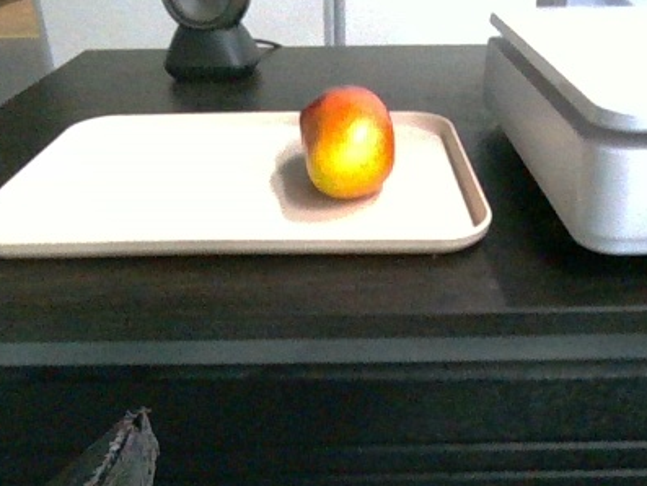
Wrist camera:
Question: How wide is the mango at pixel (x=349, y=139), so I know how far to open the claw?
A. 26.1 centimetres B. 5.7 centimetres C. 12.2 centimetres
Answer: B. 5.7 centimetres

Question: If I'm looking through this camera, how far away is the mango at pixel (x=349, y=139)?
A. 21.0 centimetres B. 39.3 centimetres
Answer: B. 39.3 centimetres

